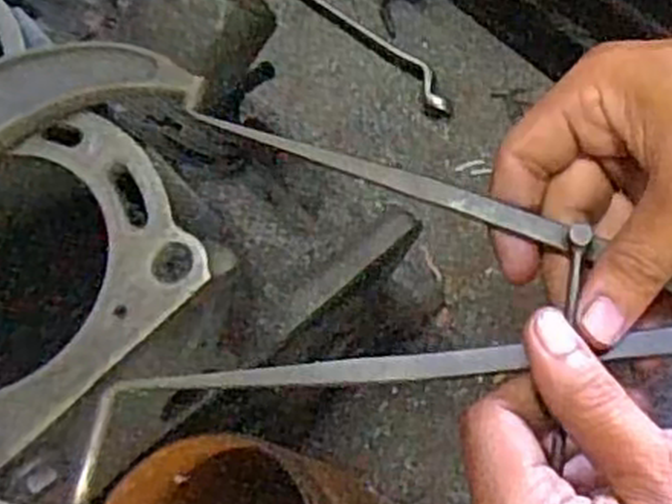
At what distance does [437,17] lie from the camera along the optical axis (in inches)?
24.80

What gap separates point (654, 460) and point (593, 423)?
19 mm

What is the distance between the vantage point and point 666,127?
0.826 ft

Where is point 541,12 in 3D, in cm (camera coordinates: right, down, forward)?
(13.4, -15.6, 54.3)

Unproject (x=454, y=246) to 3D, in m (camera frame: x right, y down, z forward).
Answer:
(0.080, -0.004, 0.574)

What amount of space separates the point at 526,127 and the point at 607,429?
104mm

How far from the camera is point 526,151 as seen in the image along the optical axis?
0.936 ft

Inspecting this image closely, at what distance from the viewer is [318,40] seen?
2.098ft

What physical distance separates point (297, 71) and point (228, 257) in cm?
35.0

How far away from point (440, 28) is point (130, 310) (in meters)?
0.397

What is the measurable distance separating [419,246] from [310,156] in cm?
27.7

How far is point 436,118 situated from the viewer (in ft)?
1.993

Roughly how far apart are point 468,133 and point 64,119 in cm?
32.8

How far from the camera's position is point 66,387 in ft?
0.992

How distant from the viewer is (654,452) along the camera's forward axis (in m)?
0.227

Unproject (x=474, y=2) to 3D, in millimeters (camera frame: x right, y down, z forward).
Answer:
(98, -178, 597)

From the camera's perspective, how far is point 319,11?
647 millimetres

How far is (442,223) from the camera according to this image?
57.6 centimetres
